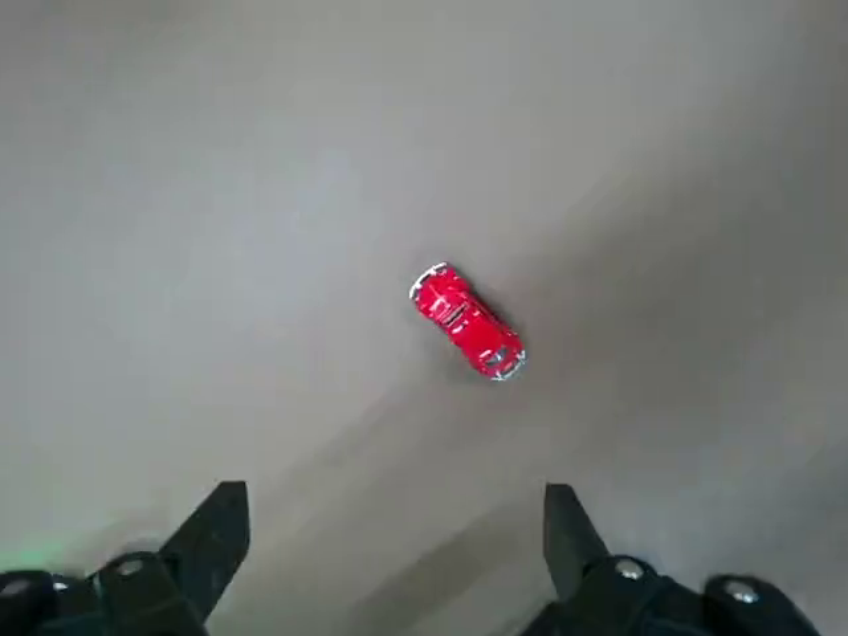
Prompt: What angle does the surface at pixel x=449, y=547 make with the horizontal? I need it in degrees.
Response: 0 deg

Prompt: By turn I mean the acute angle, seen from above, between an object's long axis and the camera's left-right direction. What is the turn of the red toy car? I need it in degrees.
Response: 45 deg

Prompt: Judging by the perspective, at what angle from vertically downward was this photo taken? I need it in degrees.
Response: 10 deg

